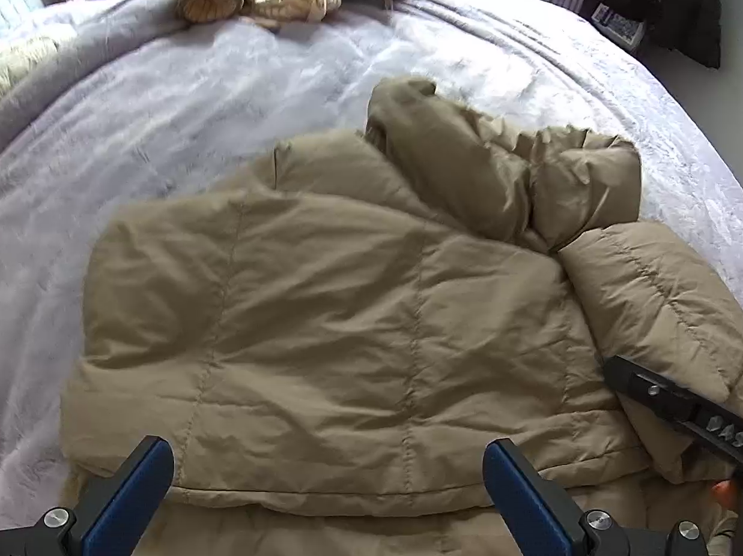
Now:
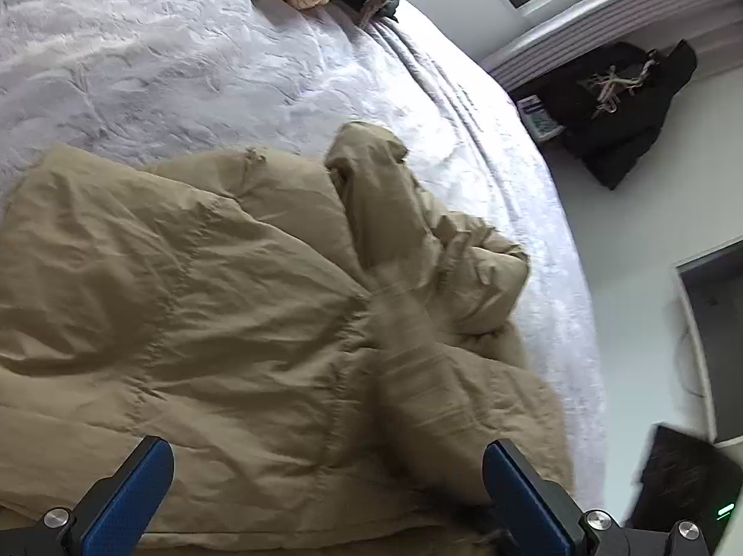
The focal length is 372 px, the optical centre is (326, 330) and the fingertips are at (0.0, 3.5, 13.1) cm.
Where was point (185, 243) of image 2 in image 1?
[226, 236]
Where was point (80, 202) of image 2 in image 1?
[137, 235]
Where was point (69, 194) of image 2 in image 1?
[129, 232]
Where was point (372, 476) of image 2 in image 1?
[480, 421]
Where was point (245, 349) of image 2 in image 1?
[298, 308]
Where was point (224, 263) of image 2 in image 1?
[261, 239]
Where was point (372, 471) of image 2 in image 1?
[480, 415]
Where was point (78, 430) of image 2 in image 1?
[147, 401]
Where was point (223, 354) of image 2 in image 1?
[275, 316]
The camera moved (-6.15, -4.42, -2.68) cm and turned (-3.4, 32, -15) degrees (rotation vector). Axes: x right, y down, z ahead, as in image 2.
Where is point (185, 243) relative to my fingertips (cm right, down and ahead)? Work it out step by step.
Same point in image 1: (226, 236)
Lens distortion: small
Corrected for the turn = (226, 236) rotated by (3.4, -32, 15) degrees = (-25, 103)
Parallax in x = -25 - 185 = -210 px
Pixels from centre = -25 - 326 = -351 px
Depth = (focal length * move right - pixels from centre * move ahead) / parallax = (372 * (-6.15) - (-351) * (-2.68)) / (-210) = (-2287.8 - 940.68) / (-210) = -3228.48 / (-210) = 15.4 cm
Right of the camera: about -6.2 cm
Down from the camera: about -3.9 cm
Offset = (right, down, depth) - fingertips = (-6.2, -3.9, 15.4) - (0.0, 3.5, 13.1) = (-6.2, -7.4, 2.3) cm
Between the fingers? no
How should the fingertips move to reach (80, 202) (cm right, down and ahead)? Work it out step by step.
Same point in image 1: (137, 235)
Lens distortion: noticeable, but triangulation still works here
Corrected for the turn = (137, 235) rotated by (3.4, -32, 15) degrees = (-227, 17)
Parallax in x = -227 - 80 = -307 px
Pixels from centre = -227 - 326 = -553 px
Depth = (focal length * move right - pixels from centre * move ahead) / parallax = (372 * (-6.15) - (-553) * (-2.68)) / (-307) = (-2287.8 - 1482.04) / (-307) = -3769.84 / (-307) = 12.3 cm
Right of the camera: about -10.2 cm
Down from the camera: about -5.3 cm
Offset = (right, down, depth) - fingertips = (-10.2, -5.3, 12.3) - (0.0, 3.5, 13.1) = (-10.2, -8.8, -0.8) cm
Between the fingers? no
